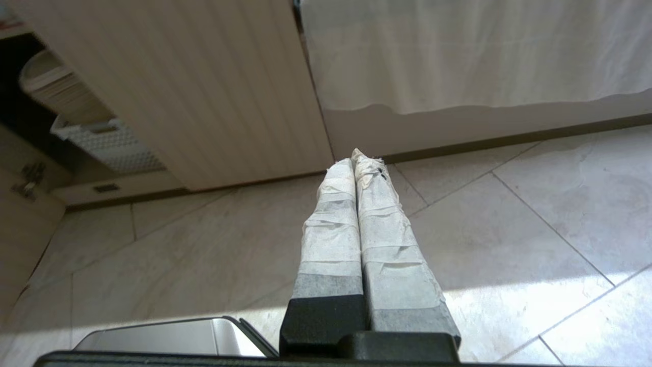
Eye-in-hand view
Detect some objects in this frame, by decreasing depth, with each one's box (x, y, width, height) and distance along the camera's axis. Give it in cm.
- white plastic basket: [50, 116, 114, 57], 83.4 cm
- beige round basket: [19, 50, 96, 74], 70.1 cm
- beige wooden cabinet: [7, 0, 326, 190], 63.4 cm
- white cloth curtain: [301, 0, 351, 114], 59.3 cm

